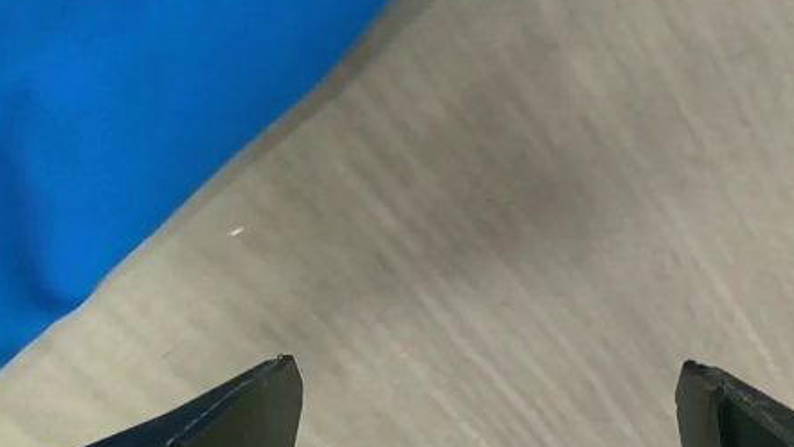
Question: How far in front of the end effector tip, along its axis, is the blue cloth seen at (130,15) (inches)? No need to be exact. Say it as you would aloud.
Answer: Two inches.

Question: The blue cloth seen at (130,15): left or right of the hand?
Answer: Left.

